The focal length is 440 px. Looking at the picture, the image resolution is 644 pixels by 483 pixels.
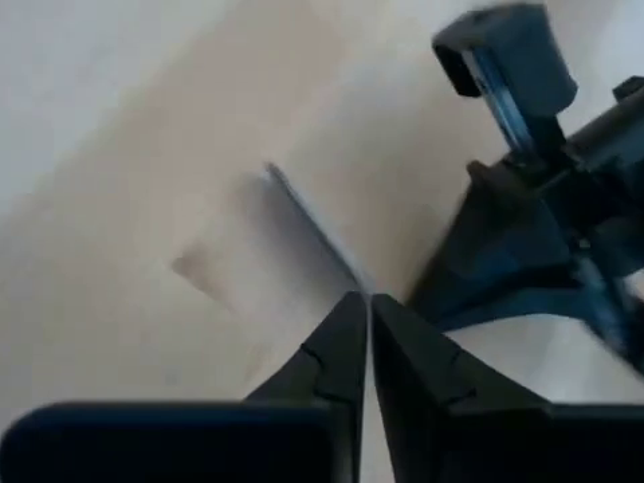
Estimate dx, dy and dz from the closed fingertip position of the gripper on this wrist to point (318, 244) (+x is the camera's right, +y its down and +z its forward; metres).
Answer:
(-0.014, -0.017, 0.074)

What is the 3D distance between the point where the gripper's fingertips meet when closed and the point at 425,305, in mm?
95

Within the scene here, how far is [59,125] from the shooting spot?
142 mm

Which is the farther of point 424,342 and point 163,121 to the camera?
point 163,121

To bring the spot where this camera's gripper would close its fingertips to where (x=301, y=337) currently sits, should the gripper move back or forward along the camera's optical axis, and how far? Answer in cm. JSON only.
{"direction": "forward", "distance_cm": 6.5}

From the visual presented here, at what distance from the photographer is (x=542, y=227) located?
167mm

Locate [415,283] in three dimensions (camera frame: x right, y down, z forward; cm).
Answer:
(4.4, 2.0, 20.6)

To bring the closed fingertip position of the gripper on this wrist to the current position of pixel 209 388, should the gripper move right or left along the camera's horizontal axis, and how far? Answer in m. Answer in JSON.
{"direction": "left", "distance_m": 0.052}

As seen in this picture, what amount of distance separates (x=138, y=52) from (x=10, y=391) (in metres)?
0.12

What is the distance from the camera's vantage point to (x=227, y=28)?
175mm

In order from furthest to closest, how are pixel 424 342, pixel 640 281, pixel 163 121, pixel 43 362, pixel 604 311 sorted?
1. pixel 640 281
2. pixel 604 311
3. pixel 163 121
4. pixel 43 362
5. pixel 424 342

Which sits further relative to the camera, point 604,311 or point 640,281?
point 640,281

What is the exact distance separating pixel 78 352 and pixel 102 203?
0.05 meters

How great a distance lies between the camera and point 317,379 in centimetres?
6.4

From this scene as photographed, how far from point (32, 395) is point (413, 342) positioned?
0.12 metres

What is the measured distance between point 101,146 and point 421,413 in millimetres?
133

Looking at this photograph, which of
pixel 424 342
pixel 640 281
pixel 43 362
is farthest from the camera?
pixel 640 281

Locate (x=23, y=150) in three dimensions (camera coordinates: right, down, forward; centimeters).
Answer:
(-9.3, -2.8, 13.6)

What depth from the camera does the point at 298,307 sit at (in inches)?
6.89

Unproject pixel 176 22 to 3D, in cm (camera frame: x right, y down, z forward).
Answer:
(-5.5, -8.3, 16.5)

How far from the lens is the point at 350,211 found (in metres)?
0.19

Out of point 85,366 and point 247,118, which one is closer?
point 85,366

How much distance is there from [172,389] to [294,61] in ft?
0.46

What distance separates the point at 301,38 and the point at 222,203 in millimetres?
85

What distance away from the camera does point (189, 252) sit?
157 mm

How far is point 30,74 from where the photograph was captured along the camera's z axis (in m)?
0.14

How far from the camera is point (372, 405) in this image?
186mm
